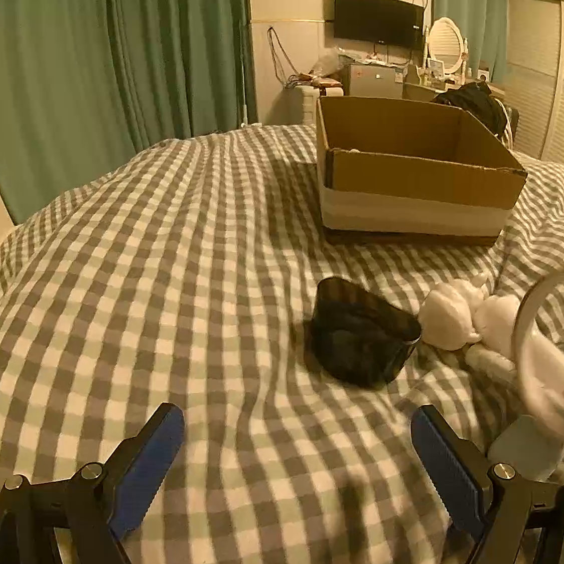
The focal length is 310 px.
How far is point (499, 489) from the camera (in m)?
0.061
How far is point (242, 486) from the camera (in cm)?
11.5
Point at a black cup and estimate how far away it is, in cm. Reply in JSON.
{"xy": [362, 338], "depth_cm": 18.5}
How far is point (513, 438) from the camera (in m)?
0.154
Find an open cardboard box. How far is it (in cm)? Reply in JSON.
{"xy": [414, 175], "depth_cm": 24.3}
